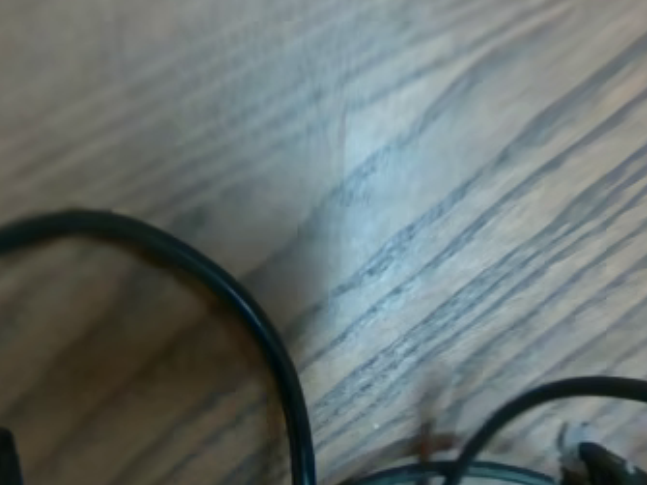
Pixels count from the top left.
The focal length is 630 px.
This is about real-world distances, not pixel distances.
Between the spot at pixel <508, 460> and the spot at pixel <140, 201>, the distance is 10.5 cm.
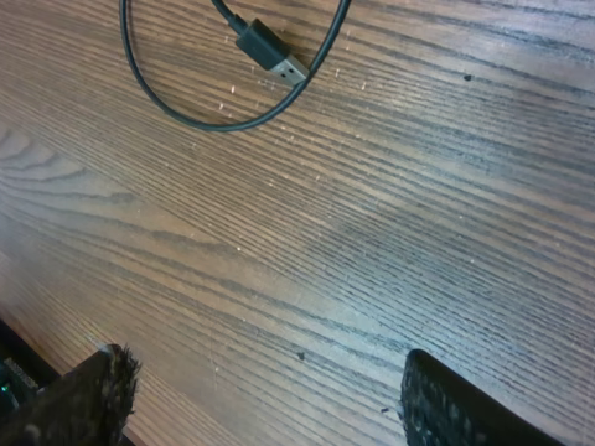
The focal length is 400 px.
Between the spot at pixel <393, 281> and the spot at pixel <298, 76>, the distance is 9.6 cm.
